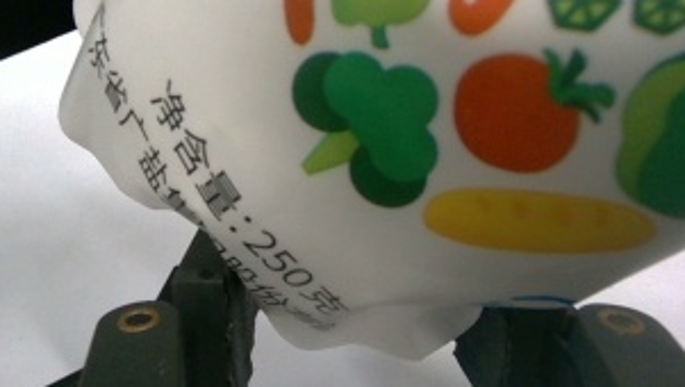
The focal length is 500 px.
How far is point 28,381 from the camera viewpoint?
14.1 centimetres

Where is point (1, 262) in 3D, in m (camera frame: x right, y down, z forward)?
(-0.131, 0.027, 0.179)

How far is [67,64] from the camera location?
0.305 m

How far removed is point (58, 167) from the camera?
0.220 meters

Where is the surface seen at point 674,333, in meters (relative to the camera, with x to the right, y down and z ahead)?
(0.090, 0.038, 0.140)

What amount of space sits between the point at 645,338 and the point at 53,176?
0.229m

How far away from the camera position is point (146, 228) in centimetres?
18.6

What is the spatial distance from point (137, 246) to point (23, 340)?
0.047 metres

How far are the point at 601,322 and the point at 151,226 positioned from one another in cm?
16.0

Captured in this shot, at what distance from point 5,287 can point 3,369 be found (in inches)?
1.43

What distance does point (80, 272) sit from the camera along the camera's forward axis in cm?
17.2

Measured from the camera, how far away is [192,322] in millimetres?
73

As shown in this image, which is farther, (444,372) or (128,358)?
(444,372)

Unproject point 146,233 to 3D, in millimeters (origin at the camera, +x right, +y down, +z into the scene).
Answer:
(-75, 15, 184)

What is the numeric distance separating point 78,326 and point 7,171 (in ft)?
0.370

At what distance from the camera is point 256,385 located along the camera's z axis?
5.35 inches

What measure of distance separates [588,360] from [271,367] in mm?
95

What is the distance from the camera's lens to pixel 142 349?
0.061 metres

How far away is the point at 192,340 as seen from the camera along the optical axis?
0.242ft
